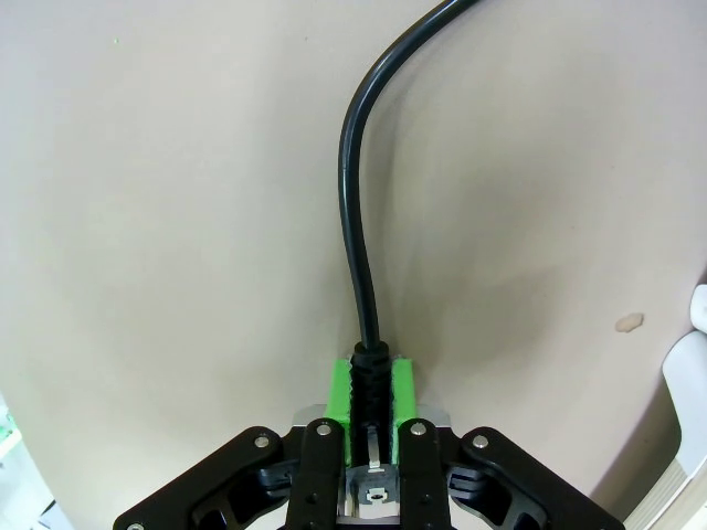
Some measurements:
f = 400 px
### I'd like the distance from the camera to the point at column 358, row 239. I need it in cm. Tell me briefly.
About 13.3 cm.

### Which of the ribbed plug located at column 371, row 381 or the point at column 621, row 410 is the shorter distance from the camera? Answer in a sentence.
It looks like the ribbed plug located at column 371, row 381 is nearer.

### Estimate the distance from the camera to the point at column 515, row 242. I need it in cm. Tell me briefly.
About 14.1 cm.

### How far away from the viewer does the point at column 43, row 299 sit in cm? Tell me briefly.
Close to 16.1 cm.

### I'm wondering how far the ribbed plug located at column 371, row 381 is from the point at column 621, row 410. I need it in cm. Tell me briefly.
The distance is about 14.4 cm.

